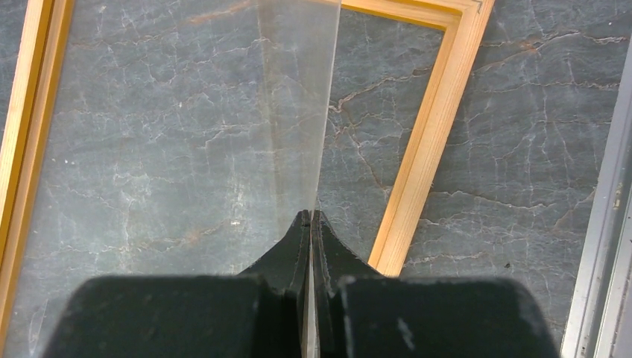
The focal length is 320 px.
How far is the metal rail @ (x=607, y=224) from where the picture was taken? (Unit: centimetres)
Around 19.5 centimetres.
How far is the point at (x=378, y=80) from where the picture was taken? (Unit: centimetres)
I'd estimate 21.9 centimetres.
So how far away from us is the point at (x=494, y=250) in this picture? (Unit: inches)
8.2 inches or so.
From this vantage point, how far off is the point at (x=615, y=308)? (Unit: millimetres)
Its depth is about 196 millimetres.
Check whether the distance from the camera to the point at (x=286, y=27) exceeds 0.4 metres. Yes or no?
no
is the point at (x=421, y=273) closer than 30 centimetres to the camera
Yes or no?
yes
